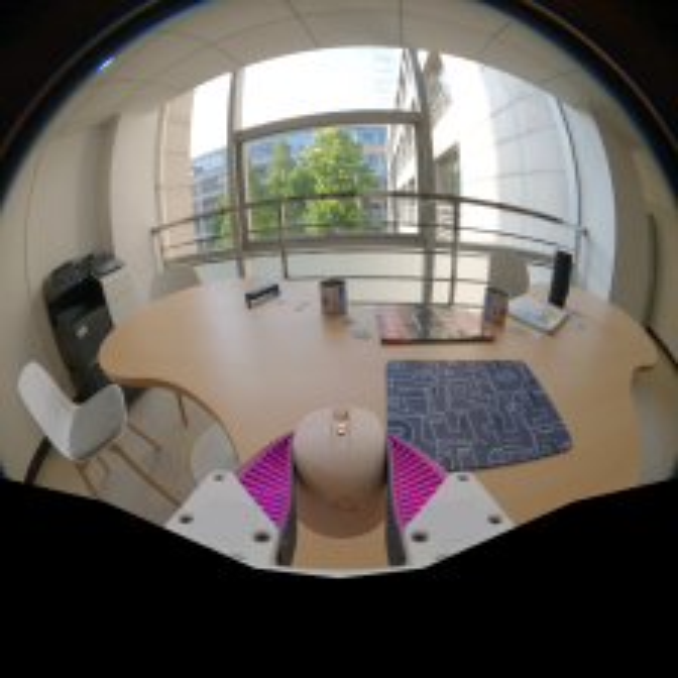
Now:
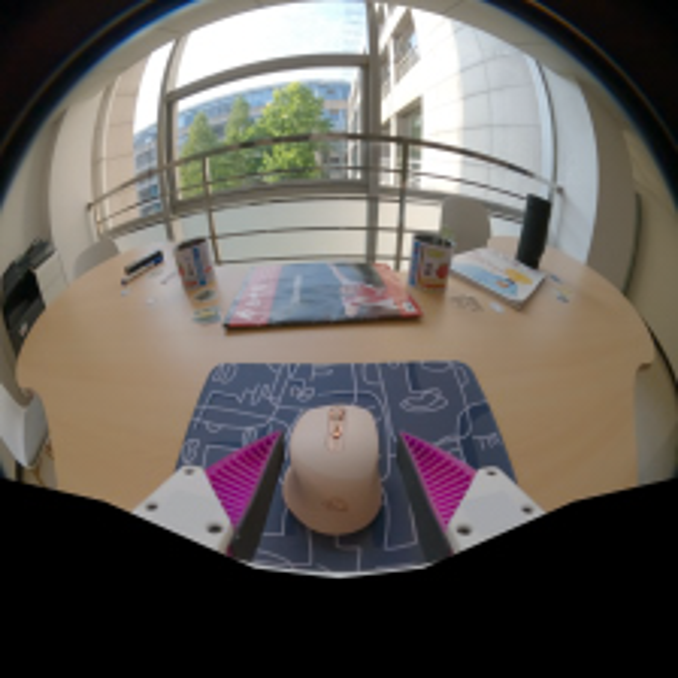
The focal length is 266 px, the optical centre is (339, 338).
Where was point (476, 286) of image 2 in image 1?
[523, 321]
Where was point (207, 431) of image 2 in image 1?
[400, 391]
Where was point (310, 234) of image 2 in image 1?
[374, 282]
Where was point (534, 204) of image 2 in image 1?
[560, 258]
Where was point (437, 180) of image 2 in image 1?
[482, 233]
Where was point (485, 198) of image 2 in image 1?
[522, 247]
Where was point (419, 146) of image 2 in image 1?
[467, 203]
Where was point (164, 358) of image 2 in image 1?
[342, 357]
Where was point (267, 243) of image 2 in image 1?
hidden
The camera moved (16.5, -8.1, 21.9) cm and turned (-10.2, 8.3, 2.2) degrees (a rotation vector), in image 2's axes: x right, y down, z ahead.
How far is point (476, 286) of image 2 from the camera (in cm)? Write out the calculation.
In image 1: (523, 321)
Lens distortion: too large to triangulate
Depth by eye ~ 45.4 cm
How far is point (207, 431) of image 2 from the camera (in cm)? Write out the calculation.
In image 1: (400, 391)
Lens distortion: too large to triangulate
Depth by eye ~ 21.6 cm
